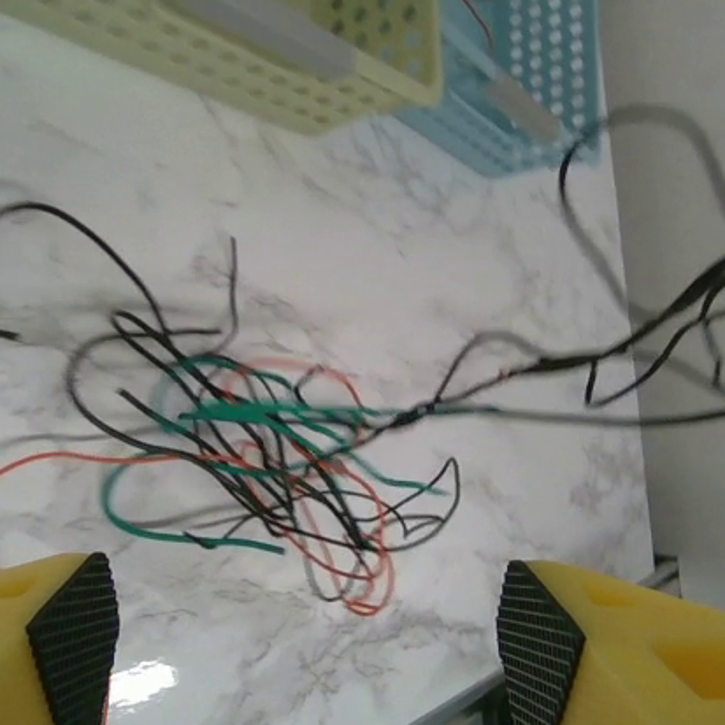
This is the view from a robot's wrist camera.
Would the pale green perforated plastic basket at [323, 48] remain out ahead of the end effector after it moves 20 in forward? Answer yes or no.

No

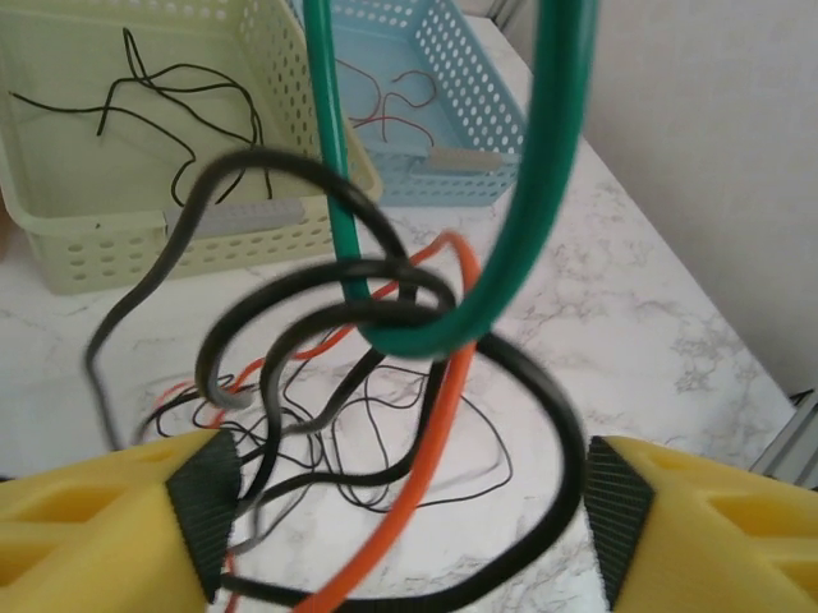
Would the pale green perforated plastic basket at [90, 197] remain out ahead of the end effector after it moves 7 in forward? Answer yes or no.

Yes

